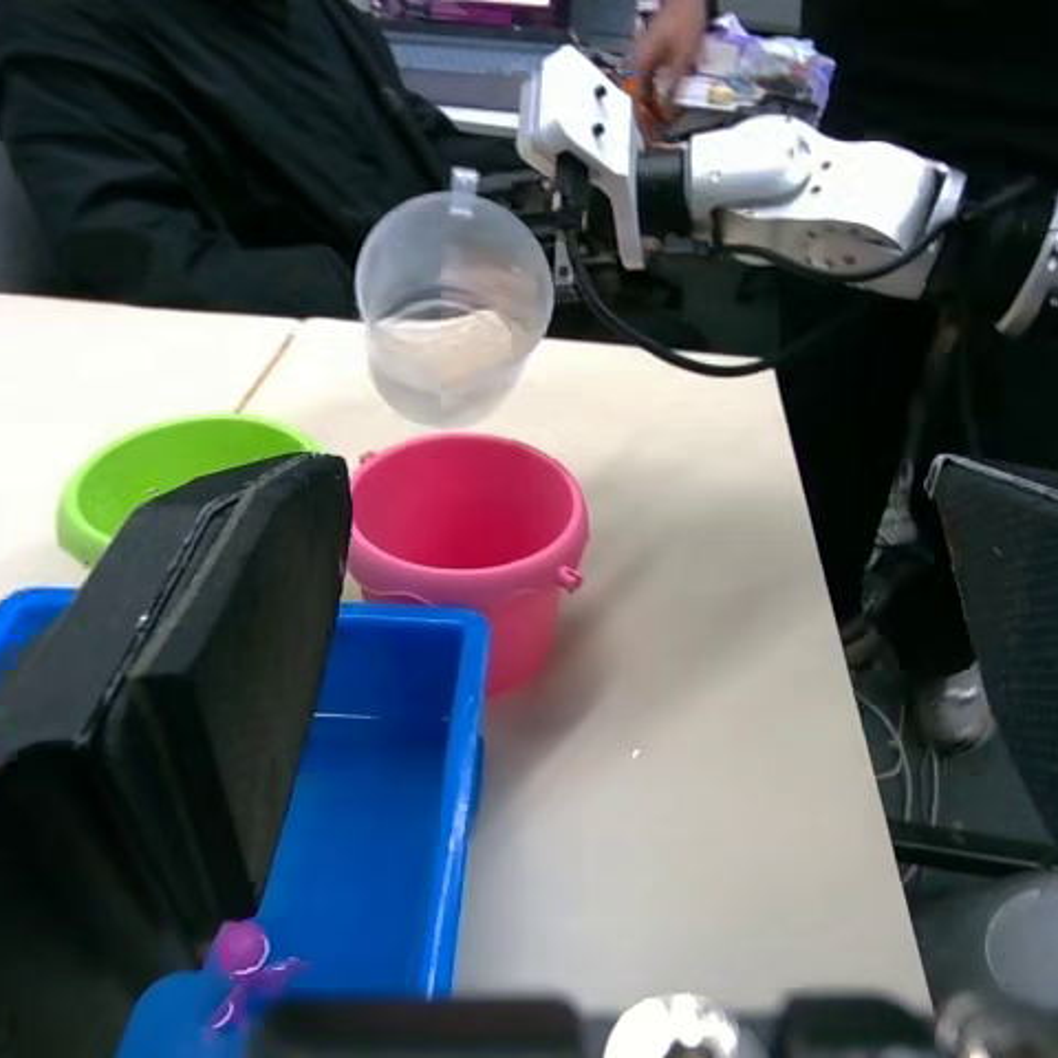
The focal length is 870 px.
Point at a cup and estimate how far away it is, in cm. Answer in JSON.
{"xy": [455, 298], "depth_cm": 41.1}
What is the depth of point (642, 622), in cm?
44.4
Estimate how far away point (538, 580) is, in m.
0.360
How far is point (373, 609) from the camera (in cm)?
34.1
